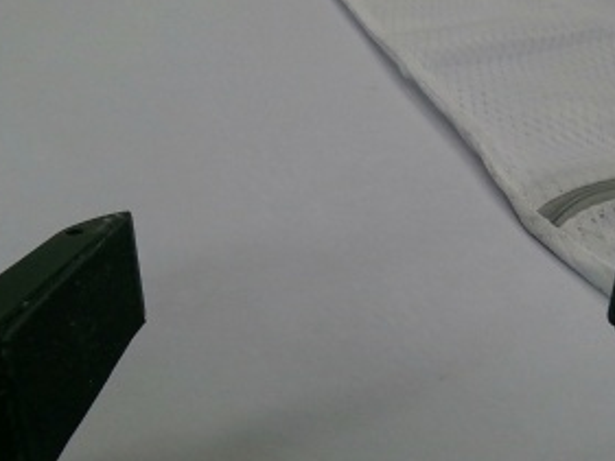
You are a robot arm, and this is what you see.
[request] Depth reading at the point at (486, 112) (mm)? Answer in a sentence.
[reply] The point at (486, 112) has a depth from the camera of 244 millimetres.
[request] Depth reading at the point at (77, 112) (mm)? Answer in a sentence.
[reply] As far as I can tell, the point at (77, 112) is 230 millimetres from the camera.
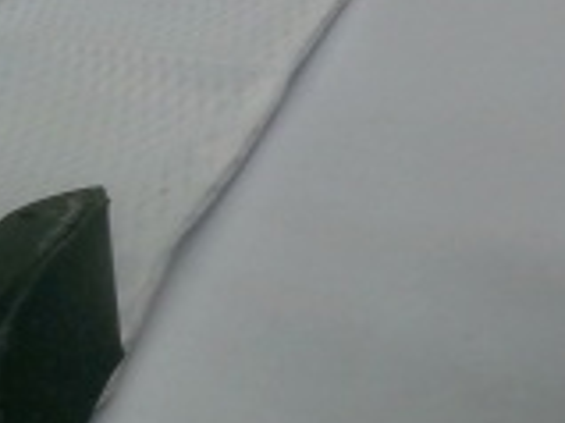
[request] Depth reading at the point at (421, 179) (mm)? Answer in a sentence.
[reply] The point at (421, 179) has a depth from the camera of 206 millimetres.
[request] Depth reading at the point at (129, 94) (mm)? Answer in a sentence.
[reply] As far as I can tell, the point at (129, 94) is 264 millimetres from the camera.
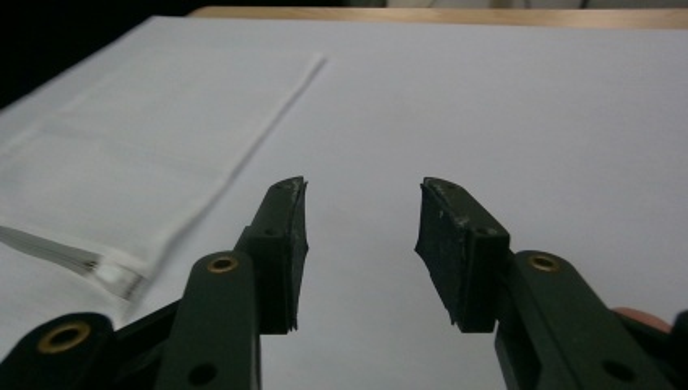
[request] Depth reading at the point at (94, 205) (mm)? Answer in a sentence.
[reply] The point at (94, 205) has a depth from the camera of 301 millimetres.
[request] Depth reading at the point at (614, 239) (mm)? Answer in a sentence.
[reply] As far as I can tell, the point at (614, 239) is 190 millimetres from the camera.
